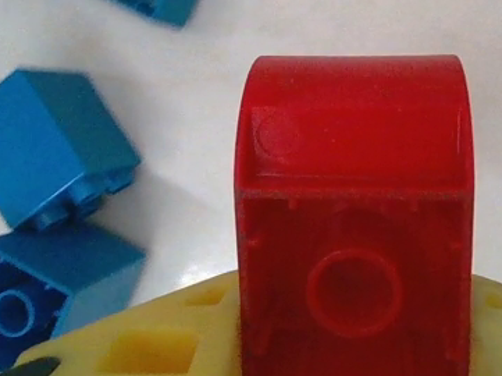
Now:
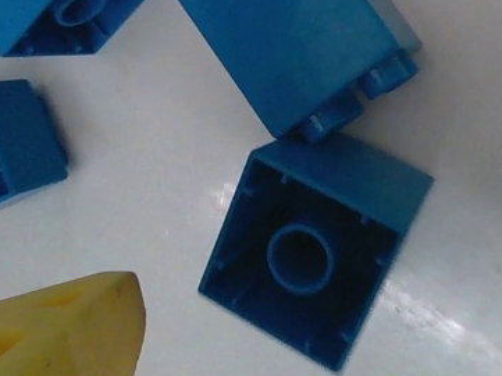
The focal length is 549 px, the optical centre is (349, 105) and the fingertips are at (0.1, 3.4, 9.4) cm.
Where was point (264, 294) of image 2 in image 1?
out of view
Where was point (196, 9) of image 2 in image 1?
out of view
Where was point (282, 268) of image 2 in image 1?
[3, 320]
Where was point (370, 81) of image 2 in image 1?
[72, 194]
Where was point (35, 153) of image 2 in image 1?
out of view
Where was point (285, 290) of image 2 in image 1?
[3, 335]
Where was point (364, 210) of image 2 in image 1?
[49, 281]
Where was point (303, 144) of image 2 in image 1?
[33, 232]
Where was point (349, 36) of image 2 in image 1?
[56, 167]
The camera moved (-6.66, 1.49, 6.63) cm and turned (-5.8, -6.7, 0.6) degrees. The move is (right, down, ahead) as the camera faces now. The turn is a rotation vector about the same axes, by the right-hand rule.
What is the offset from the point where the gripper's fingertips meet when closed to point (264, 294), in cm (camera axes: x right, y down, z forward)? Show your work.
Match in image 1: out of view, so can't triangulate
Estimated depth: about 10.8 cm
Right of the camera = (x - centre x) * depth / focal length = (264 - 349) * 10.8 / 549 = -1.7 cm
Down from the camera = (y - centre y) * depth / focal length = (294 - 105) * 10.8 / 549 = 3.7 cm
Offset = (right, down, depth) - fingertips = (-1.7, 3.7, 10.8) - (0.1, 3.4, 9.4) = (-1.8, 0.3, 1.4) cm
Would the fingertips close on that exact spot? maybe
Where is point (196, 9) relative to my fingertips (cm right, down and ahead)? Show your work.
Match in image 1: out of view, so can't triangulate
Estimated depth: about 11.1 cm
Right of the camera = (x - centre x) * depth / focal length = (196 - 349) * 11.1 / 549 = -3.1 cm
Down from the camera = (y - centre y) * depth / focal length = (9 - 105) * 11.1 / 549 = -1.9 cm
Offset = (right, down, depth) - fingertips = (-3.1, -1.9, 11.1) - (0.1, 3.4, 9.4) = (-3.2, -5.3, 1.7) cm
Would the fingertips close on that exact spot? no
